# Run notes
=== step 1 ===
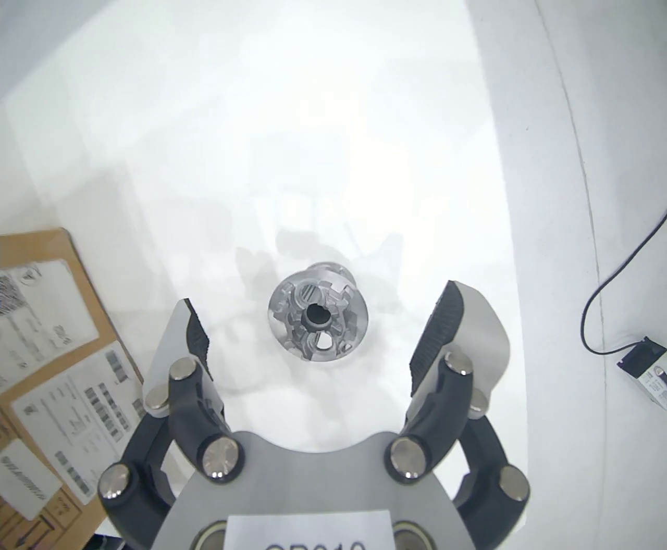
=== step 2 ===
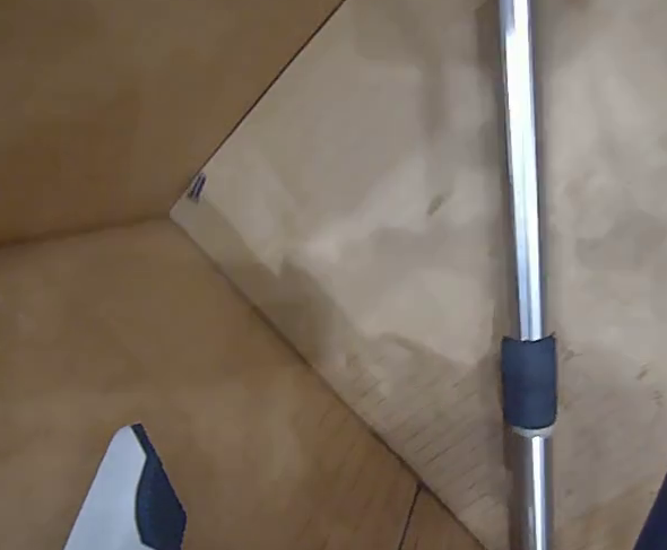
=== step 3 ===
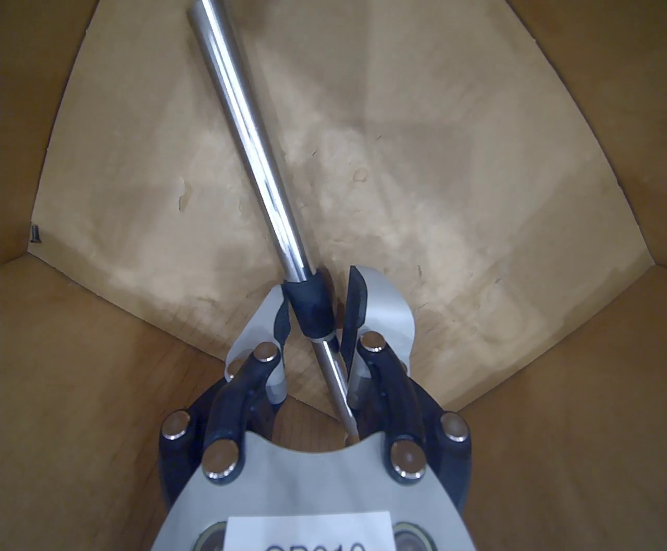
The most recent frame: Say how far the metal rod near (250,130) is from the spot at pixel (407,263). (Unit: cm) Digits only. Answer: 10.8
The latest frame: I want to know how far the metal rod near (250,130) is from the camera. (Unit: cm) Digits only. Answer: 10.9
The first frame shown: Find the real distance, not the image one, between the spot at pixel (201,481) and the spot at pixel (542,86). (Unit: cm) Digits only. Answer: 91.9
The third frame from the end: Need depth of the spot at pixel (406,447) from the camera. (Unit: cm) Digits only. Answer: 6.1
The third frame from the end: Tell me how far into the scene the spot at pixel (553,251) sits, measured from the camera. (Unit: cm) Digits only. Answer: 62.2
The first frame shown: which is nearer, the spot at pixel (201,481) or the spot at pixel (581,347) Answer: spot at pixel (201,481)
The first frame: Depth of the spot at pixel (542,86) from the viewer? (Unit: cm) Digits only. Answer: 54.5
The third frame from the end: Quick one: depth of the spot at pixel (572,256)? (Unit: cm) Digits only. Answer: 61.5
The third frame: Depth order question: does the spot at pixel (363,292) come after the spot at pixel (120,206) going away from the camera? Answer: No
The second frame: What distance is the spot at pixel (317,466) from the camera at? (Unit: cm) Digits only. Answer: 19.3
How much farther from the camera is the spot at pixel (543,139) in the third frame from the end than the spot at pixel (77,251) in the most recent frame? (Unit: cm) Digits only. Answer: 41.9
